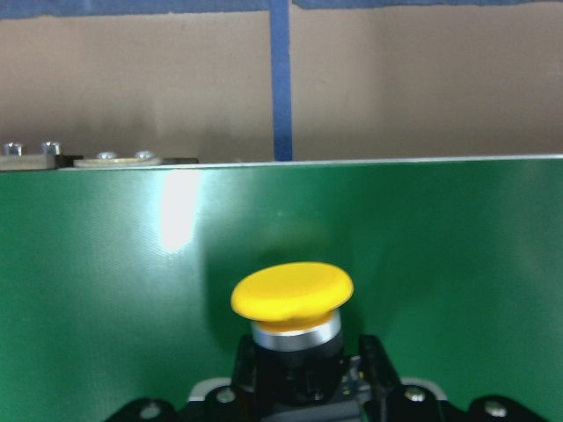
Are my finger tips less than 30 mm off from the yellow cap near (292, 294)? (yes/no)
No.
